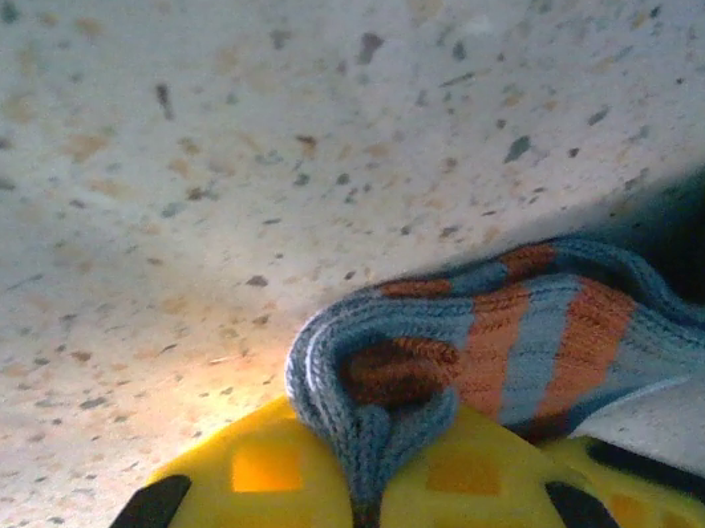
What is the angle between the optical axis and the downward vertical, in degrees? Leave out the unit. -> 52
